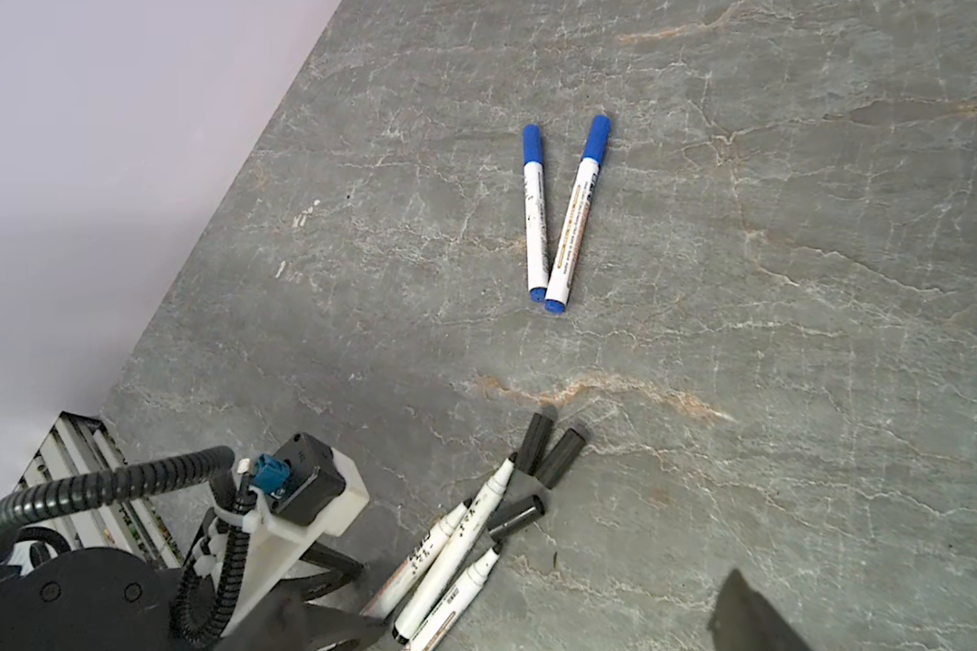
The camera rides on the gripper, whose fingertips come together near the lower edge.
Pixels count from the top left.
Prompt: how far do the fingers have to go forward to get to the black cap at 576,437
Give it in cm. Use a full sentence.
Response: The approach depth from the fingertips to the black cap at 576,437 is about 22.3 centimetres.

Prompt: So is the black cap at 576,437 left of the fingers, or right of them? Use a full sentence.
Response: To line up with the black cap at 576,437, the gripper must shift right.

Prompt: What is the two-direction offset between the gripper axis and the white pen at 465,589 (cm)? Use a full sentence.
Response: To center the white pen at 465,589 on the tool axis, the gripper moves 2.2 centimetres to the left and 23.3 centimetres down.

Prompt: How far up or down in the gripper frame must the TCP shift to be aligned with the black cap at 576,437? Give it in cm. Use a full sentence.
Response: The TCP, moving up or down in the end effector's frame to center on the black cap at 576,437, needs to go 15.8 centimetres down.

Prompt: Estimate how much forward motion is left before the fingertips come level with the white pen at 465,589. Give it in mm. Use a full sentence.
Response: The gripper's remaining advance to be level with the white pen at 465,589 is 185 millimetres.

